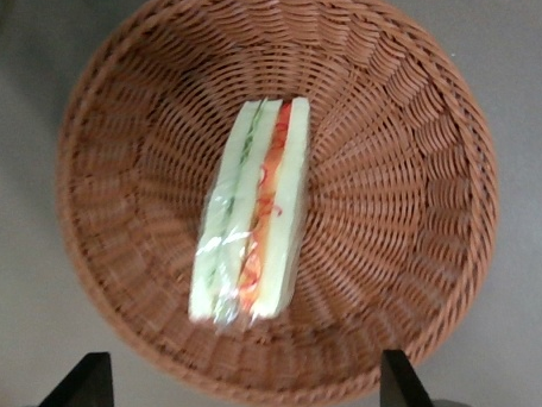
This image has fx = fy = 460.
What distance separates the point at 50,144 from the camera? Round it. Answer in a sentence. In this image, the depth of the point at 50,144 is roughly 38 cm.
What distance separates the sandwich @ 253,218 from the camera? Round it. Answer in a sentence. In this image, the depth of the sandwich @ 253,218 is roughly 26 cm.
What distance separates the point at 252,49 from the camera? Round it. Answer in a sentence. In this image, the depth of the point at 252,49 is roughly 32 cm.
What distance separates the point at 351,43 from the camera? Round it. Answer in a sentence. In this image, the depth of the point at 351,43 is roughly 30 cm.
